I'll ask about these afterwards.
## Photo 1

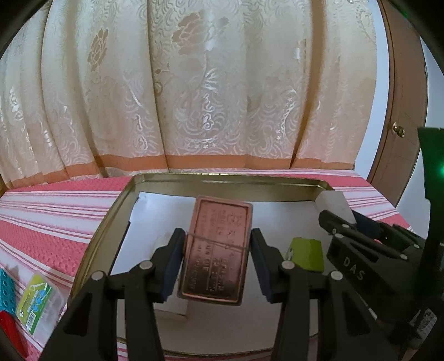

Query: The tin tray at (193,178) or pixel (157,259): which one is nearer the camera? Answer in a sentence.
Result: For the tin tray at (193,178) versus pixel (157,259), closer to the camera is pixel (157,259).
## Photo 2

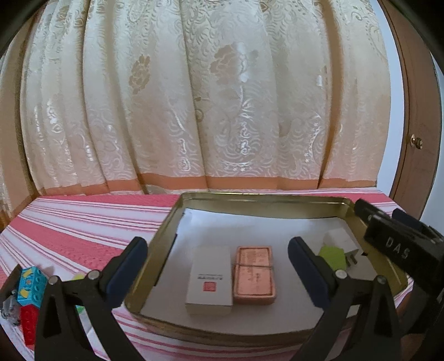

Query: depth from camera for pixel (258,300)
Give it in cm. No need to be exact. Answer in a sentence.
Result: Along the camera's viewing axis, pixel (258,300) is 13 centimetres out.
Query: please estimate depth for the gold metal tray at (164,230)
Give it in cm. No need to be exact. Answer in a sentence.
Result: The camera is separated from the gold metal tray at (164,230) by 19 centimetres.
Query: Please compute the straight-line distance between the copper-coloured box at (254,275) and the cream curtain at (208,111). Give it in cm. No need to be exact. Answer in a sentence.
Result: Between the copper-coloured box at (254,275) and the cream curtain at (208,111), the distance is 28 centimetres.
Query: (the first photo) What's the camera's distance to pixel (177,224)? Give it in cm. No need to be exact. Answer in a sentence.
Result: Judging by eye, pixel (177,224) is 21 centimetres from the camera.
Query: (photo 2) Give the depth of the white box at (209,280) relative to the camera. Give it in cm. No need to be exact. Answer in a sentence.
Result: The white box at (209,280) appears at a camera distance of 14 centimetres.
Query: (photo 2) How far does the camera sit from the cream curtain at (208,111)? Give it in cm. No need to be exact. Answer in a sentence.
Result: Measured from the camera, the cream curtain at (208,111) is 30 centimetres away.
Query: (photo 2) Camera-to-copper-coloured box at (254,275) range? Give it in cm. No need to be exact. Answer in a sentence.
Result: The depth at the copper-coloured box at (254,275) is 16 centimetres.
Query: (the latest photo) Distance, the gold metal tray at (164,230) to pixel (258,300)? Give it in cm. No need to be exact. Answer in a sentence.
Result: The real-world distance between the gold metal tray at (164,230) and pixel (258,300) is approximately 13 centimetres.
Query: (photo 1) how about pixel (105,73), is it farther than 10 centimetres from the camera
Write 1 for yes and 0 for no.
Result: 1
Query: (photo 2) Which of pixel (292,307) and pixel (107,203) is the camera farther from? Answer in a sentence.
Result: Of pixel (292,307) and pixel (107,203), the more distant from the viewpoint is pixel (107,203).
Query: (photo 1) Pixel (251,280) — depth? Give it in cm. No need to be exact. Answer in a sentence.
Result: Seen from the camera, pixel (251,280) lies at a depth of 15 centimetres.
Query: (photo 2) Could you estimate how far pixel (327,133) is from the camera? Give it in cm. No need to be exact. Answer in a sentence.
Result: Pixel (327,133) has a depth from the camera of 30 centimetres.
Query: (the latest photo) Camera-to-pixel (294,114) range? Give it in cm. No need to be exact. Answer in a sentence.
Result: The z-distance from the camera to pixel (294,114) is 29 centimetres.
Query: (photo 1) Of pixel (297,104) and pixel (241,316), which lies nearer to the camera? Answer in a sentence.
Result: For pixel (297,104) versus pixel (241,316), closer to the camera is pixel (241,316).
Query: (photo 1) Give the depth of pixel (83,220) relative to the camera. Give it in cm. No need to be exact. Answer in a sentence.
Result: Pixel (83,220) has a depth from the camera of 20 centimetres.
